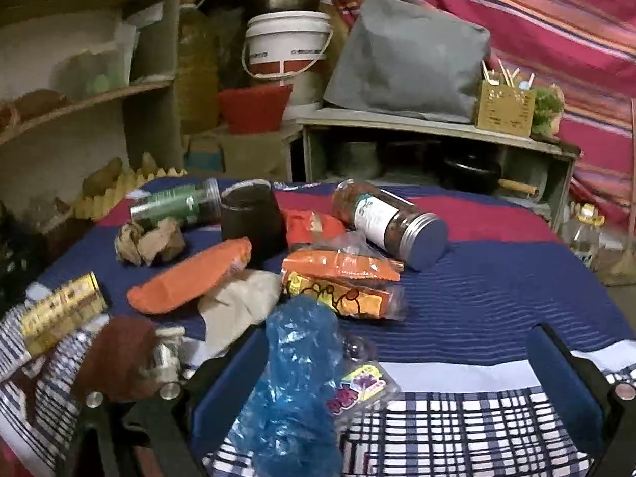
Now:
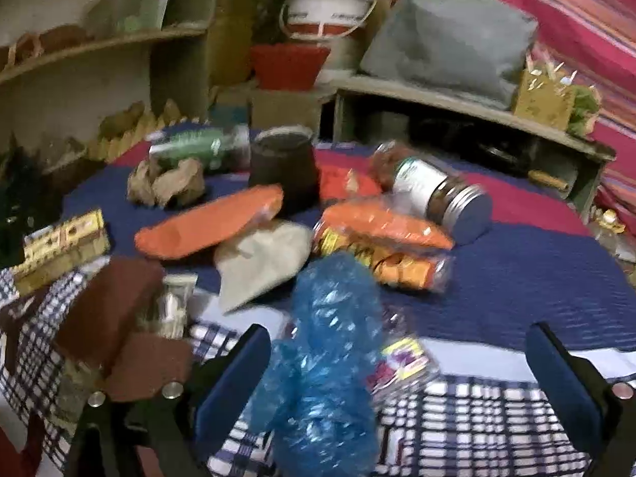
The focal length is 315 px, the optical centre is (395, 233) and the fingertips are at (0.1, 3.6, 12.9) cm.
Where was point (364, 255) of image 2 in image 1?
[326, 292]
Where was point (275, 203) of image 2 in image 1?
[245, 255]
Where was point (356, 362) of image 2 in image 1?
[316, 389]
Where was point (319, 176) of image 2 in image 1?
[285, 221]
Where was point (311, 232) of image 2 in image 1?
[279, 277]
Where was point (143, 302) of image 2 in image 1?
[142, 353]
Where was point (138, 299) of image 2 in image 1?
[138, 351]
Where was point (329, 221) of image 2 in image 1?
[291, 267]
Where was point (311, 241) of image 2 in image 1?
[280, 285]
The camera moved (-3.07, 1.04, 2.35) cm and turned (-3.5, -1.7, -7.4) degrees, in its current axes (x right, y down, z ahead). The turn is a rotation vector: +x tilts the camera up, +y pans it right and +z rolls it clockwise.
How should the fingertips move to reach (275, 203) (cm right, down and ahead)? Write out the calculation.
Match in image 1: (245, 255)
Lens distortion: too large to triangulate
Depth by eye ≈ 23.8 cm
Right of the camera ≈ -9.6 cm
Down from the camera ≈ -2.4 cm
From the fingertips = (right, down, depth) - fingertips = (-9.6, -2.4, 23.8) - (0.1, 3.6, 12.9) = (-9.7, -6.0, 10.9) cm
Would closing now pinch that exact spot? no
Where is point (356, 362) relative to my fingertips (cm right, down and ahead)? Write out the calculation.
Match in image 1: (316, 389)
Lens distortion: too large to triangulate
Depth by eye ≈ 13.4 cm
Right of the camera ≈ -1.8 cm
Down from the camera ≈ 5.9 cm
From the fingertips = (right, down, depth) - fingertips = (-1.8, 5.9, 13.4) - (0.1, 3.6, 12.9) = (-1.9, 2.3, 0.5) cm
Would closing now pinch that exact spot? no
